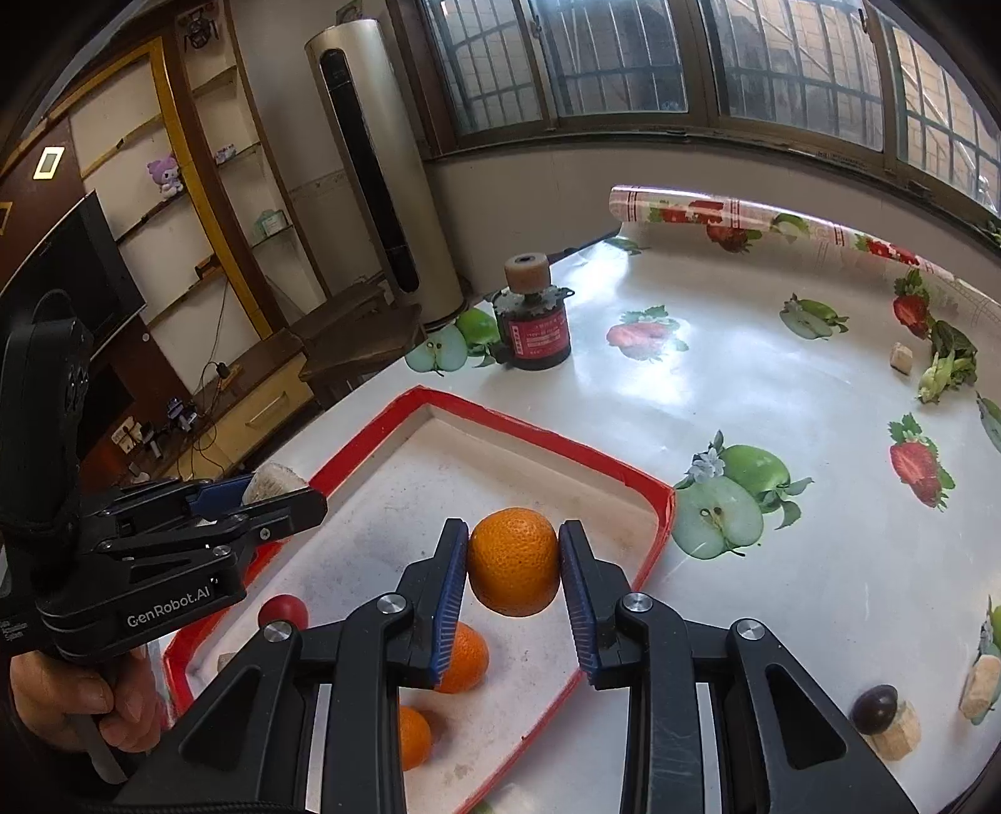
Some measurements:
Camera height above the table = 19.3 centimeters
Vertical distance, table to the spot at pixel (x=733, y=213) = 8.0 centimeters
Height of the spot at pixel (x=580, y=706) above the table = 0.0 centimeters
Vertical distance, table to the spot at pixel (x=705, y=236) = 2.5 centimeters
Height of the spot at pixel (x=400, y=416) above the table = 1.7 centimeters
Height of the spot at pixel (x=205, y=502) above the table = 9.6 centimeters
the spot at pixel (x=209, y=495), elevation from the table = 9.7 centimeters
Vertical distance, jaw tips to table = 7.7 centimeters
